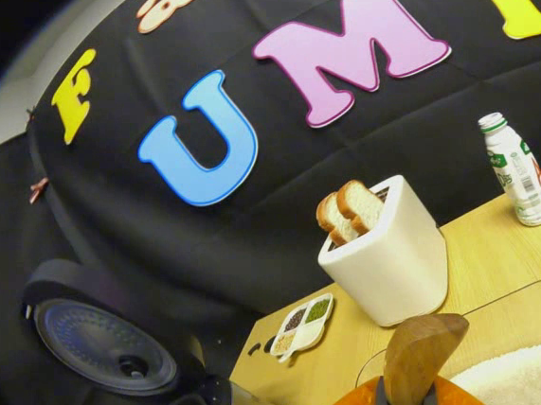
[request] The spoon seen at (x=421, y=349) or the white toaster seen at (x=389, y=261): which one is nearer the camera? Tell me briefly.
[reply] Pretty sure it's the spoon.
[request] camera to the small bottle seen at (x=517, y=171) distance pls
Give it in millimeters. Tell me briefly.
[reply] That's 316 mm.
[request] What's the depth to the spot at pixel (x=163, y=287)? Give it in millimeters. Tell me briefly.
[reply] About 827 mm from the camera.
